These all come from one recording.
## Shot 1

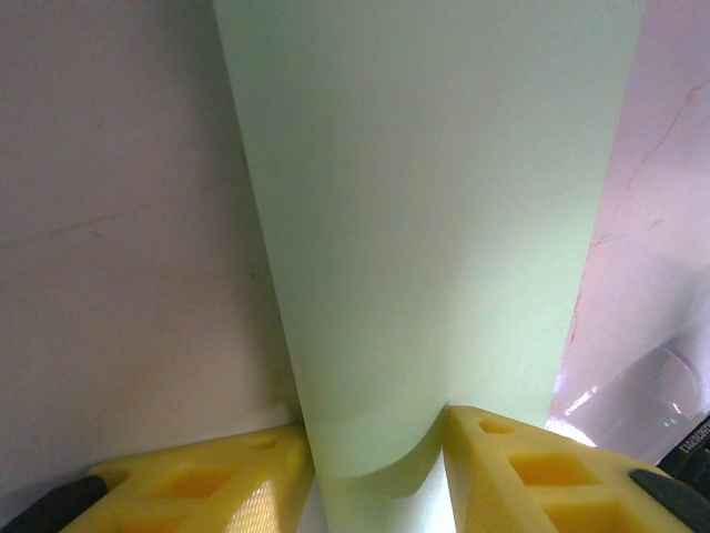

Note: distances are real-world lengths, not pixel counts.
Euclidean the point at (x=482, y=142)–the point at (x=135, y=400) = 3 in
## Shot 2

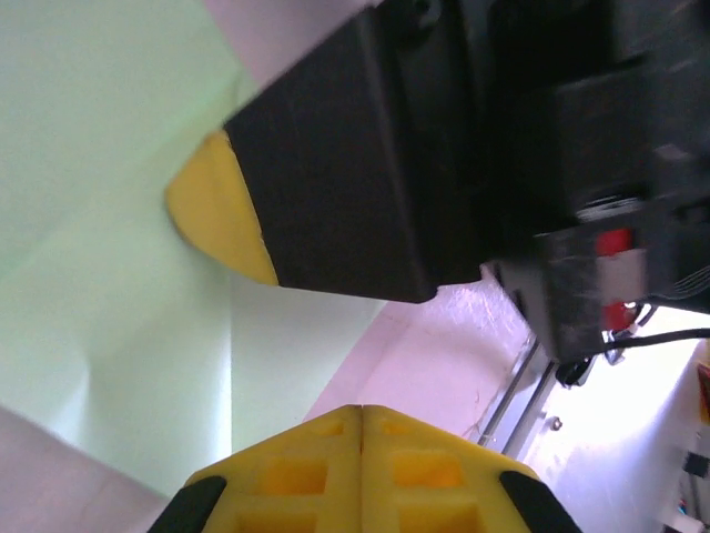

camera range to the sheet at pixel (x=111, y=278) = 4 in
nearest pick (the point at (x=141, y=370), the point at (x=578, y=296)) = the point at (x=578, y=296)
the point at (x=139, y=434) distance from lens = 5 in
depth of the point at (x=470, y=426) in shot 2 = 9 in
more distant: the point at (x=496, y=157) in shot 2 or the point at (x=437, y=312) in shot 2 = the point at (x=437, y=312) in shot 2
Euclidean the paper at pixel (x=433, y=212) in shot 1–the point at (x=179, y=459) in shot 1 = 2 in
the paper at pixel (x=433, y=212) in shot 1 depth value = 3 in
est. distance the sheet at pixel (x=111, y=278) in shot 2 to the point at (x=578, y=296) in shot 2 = 4 in
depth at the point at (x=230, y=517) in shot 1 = 2 in
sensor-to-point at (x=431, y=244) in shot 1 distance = 3 in
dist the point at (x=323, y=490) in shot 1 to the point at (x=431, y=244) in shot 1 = 2 in
